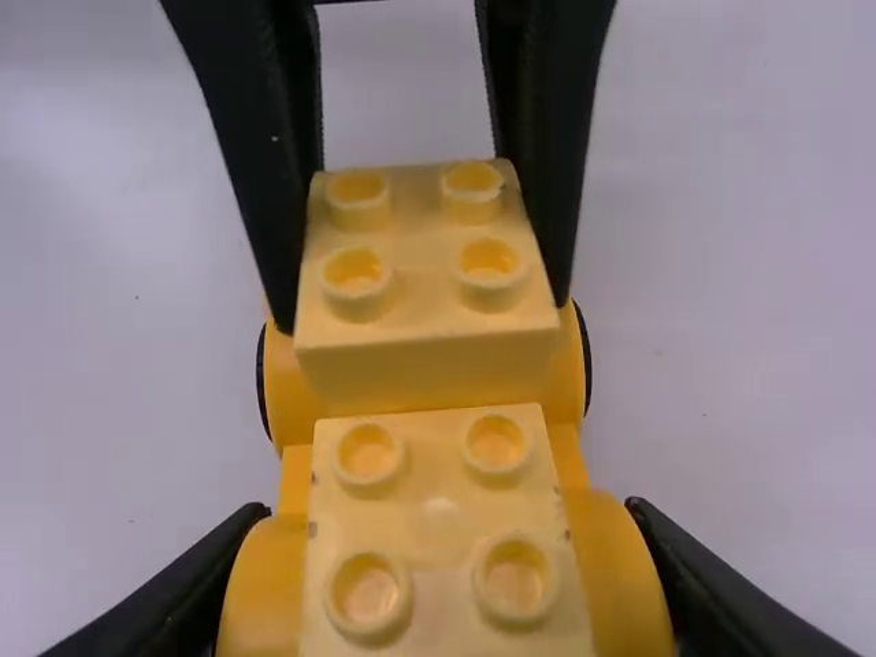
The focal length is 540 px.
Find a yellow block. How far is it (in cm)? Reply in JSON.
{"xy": [427, 311], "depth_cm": 6.9}
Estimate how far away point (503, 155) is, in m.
0.097
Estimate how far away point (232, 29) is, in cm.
6.2
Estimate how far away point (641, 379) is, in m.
0.123
